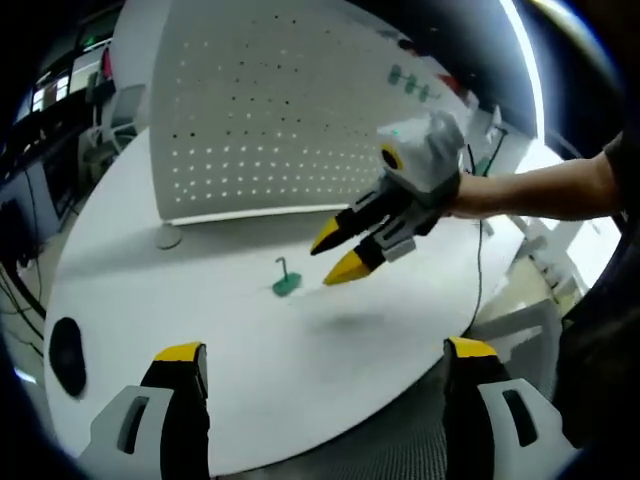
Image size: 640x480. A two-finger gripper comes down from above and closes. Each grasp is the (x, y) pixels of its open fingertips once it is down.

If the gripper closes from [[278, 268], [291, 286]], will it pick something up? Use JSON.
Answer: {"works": true}

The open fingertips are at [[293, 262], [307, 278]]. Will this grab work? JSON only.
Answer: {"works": false, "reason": "misses"}

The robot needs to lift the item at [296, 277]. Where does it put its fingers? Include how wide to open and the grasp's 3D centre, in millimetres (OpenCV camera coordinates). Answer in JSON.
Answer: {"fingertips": [[274, 286], [294, 270]], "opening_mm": 41, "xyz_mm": [-52, 45, 282]}

